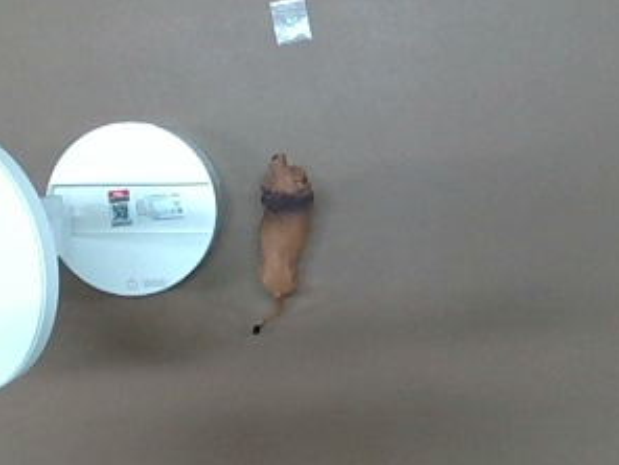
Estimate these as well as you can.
Q: distance between the lion statue at x=283, y=239 and point x=555, y=262 (m)?
=> Straight line: 0.193 meters.
Give me the depth of the lion statue at x=283, y=239. Answer in m.
=> About 0.515 meters from the camera.
Less than 0.27 meters from the camera: is that where point x=201, y=214 is?
=> No
